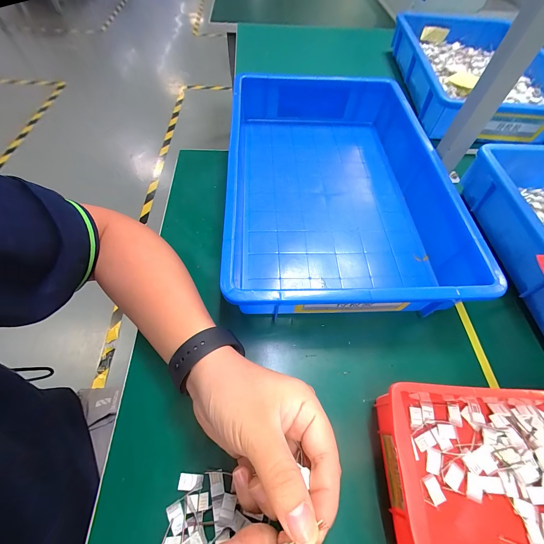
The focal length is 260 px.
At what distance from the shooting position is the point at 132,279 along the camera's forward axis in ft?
0.819

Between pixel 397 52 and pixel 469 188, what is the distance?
0.424 metres

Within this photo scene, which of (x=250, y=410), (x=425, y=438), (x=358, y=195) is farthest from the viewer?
(x=358, y=195)

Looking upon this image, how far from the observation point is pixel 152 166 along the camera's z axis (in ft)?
4.520

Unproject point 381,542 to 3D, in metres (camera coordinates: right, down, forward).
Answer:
(0.093, 0.230, 0.220)

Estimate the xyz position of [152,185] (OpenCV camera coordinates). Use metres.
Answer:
(-0.602, -0.434, 1.304)

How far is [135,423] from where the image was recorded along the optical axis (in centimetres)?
24.5

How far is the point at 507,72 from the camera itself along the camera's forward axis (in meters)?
0.294

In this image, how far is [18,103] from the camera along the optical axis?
1.070 meters

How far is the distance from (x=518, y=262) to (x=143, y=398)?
454 mm

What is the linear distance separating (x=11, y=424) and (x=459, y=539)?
38.3 centimetres

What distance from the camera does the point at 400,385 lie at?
0.739ft

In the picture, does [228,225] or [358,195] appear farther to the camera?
[358,195]

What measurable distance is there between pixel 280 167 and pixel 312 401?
0.355m

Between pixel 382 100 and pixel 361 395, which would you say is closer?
pixel 361 395

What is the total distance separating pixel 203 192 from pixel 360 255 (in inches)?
10.14

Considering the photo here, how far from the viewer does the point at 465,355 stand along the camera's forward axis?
299 mm

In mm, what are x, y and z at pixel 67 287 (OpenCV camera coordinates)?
(-190, 14, 242)

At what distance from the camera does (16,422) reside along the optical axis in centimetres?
21.9

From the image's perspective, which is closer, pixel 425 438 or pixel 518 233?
pixel 425 438

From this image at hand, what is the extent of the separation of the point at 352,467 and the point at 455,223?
29.1cm

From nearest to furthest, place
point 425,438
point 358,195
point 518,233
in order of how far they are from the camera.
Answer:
1. point 425,438
2. point 518,233
3. point 358,195

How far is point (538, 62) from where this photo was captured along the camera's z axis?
488mm
